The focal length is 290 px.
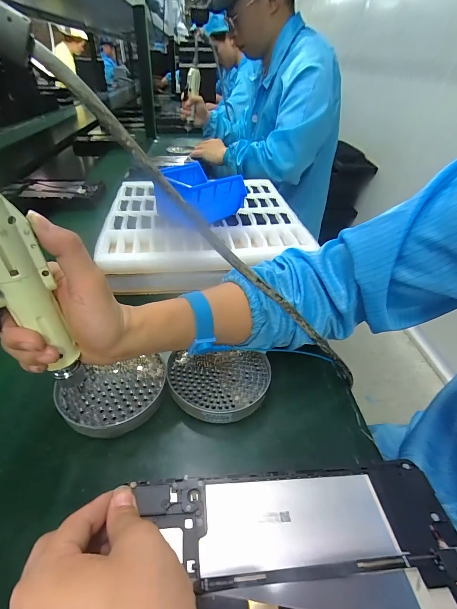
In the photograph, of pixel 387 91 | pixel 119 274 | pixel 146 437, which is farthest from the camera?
pixel 387 91

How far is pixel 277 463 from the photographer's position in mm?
257

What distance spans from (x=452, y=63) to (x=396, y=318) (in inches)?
71.43

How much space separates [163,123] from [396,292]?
1398 millimetres

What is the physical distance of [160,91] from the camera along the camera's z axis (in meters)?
2.361

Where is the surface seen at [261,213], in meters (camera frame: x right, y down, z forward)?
(0.056, -0.162, 0.562)

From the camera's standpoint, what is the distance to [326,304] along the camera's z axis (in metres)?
0.333

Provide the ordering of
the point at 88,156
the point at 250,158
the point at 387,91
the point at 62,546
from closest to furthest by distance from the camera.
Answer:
1. the point at 62,546
2. the point at 250,158
3. the point at 88,156
4. the point at 387,91

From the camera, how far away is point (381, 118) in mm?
1629

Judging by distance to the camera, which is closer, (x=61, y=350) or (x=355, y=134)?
(x=61, y=350)

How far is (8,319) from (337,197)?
1.890m

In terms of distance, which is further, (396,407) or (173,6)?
(173,6)

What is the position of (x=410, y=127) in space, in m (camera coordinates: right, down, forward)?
(0.918, -0.886, 1.642)

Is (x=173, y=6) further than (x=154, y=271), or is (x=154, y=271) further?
(x=173, y=6)

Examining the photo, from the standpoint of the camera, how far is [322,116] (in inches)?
31.30

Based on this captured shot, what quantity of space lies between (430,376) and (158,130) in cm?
159.6

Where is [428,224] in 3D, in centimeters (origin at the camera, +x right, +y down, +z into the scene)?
(16.8, -6.5, 26.7)

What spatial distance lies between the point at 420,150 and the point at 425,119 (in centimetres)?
14.3

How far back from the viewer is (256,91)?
96.8 cm

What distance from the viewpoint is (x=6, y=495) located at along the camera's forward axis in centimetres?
21.5

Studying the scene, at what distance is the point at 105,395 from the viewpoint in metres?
0.289

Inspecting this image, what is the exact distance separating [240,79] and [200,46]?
49.3 centimetres

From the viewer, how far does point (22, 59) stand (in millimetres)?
149
